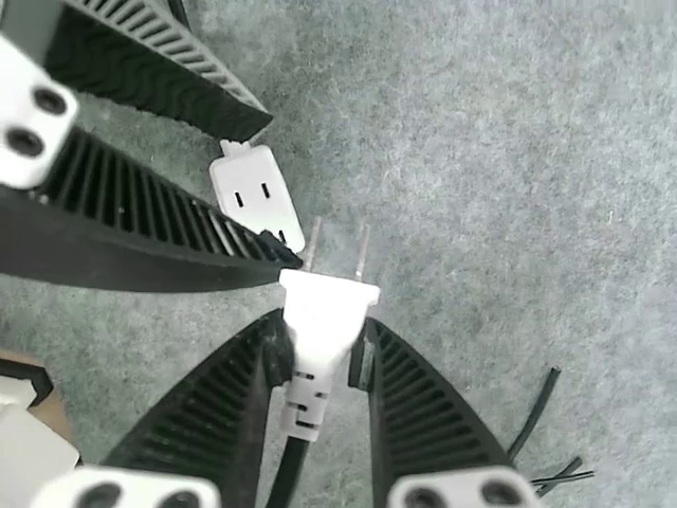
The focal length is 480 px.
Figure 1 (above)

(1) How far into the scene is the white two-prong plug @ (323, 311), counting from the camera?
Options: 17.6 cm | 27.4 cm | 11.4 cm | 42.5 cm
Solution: 11.4 cm
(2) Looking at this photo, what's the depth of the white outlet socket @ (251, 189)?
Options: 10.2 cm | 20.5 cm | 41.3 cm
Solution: 20.5 cm
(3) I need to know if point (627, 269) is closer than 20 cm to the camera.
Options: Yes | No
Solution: No
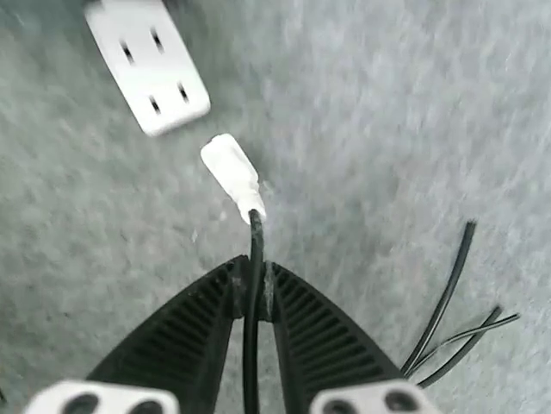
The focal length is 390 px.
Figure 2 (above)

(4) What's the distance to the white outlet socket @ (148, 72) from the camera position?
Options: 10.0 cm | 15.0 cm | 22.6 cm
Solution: 15.0 cm
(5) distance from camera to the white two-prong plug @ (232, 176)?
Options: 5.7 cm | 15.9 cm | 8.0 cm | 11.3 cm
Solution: 15.9 cm
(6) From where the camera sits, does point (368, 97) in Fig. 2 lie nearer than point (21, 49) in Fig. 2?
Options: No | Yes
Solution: No
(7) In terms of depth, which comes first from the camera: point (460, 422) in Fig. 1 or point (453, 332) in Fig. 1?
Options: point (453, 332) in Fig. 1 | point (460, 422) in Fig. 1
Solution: point (460, 422) in Fig. 1
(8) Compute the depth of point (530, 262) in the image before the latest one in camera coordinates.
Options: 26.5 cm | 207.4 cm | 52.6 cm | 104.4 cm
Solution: 26.5 cm
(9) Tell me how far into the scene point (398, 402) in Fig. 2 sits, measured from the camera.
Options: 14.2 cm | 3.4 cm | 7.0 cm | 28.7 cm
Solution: 7.0 cm
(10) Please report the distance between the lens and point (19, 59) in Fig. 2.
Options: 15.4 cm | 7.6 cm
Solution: 15.4 cm
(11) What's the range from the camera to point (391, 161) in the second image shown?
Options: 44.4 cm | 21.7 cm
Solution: 21.7 cm
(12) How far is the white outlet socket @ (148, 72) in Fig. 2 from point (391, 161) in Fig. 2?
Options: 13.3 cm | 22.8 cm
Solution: 13.3 cm
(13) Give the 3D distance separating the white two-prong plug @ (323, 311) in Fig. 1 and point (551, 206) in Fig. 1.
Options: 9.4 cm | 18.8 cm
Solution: 18.8 cm
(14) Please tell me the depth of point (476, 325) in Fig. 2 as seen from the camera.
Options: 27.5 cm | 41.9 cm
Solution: 27.5 cm
